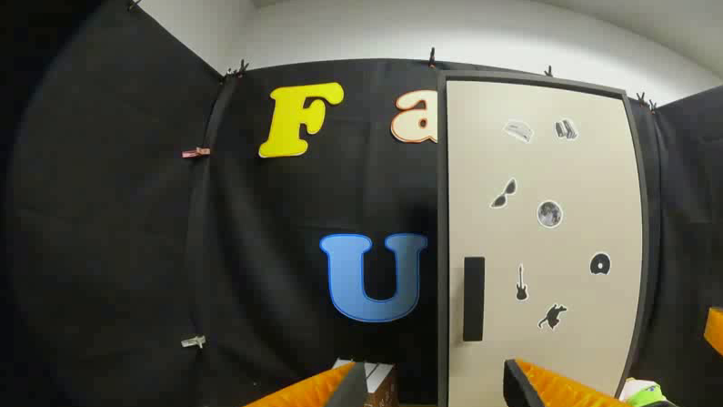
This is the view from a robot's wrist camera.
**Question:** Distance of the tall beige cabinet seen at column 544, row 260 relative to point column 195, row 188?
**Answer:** 102.0cm.

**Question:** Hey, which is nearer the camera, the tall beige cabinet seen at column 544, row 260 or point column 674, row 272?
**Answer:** The tall beige cabinet seen at column 544, row 260.

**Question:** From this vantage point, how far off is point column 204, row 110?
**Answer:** 93.4cm.

